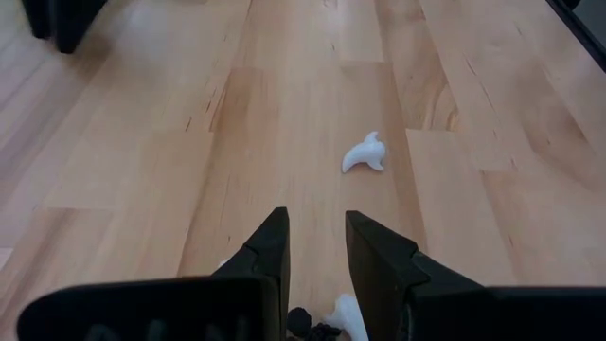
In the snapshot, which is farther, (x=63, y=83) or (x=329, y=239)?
(x=63, y=83)

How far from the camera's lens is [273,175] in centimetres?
20.1

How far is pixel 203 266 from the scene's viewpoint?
0.545 feet

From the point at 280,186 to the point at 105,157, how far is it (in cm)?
12.0

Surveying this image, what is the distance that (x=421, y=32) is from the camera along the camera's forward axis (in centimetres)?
30.1

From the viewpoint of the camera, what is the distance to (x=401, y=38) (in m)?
0.29

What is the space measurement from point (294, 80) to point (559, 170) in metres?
0.20

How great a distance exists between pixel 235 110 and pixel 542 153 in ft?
0.74

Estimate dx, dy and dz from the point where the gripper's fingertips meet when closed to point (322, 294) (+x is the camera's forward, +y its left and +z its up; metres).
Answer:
(0.051, 0.001, -0.044)

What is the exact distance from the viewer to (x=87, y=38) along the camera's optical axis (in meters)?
0.28

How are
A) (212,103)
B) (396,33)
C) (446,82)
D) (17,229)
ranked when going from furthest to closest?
(396,33) > (446,82) > (212,103) > (17,229)

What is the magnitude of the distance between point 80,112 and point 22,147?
43mm

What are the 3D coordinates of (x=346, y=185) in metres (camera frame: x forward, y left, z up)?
(0.198, -0.027, -0.008)

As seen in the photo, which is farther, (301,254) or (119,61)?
(119,61)

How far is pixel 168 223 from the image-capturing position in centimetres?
18.0

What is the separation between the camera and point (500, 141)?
22.4cm

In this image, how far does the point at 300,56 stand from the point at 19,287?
0.25 m

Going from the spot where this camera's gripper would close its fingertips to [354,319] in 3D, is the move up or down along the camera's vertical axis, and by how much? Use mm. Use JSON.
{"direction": "down", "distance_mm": 51}

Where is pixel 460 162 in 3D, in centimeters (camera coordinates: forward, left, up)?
(21.1, -10.8, 0.8)

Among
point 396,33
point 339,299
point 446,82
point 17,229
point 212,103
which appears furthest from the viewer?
point 396,33

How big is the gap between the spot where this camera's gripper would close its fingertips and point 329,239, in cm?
7.1

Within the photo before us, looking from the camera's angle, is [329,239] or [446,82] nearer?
[329,239]

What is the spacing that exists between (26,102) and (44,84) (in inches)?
0.83

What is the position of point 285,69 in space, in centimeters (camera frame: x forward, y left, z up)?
(26.2, 1.7, 8.9)

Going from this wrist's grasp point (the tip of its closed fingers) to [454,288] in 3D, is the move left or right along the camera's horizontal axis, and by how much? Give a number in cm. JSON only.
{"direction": "right", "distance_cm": 1.9}

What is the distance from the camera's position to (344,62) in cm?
27.0

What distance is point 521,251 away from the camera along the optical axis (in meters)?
0.18
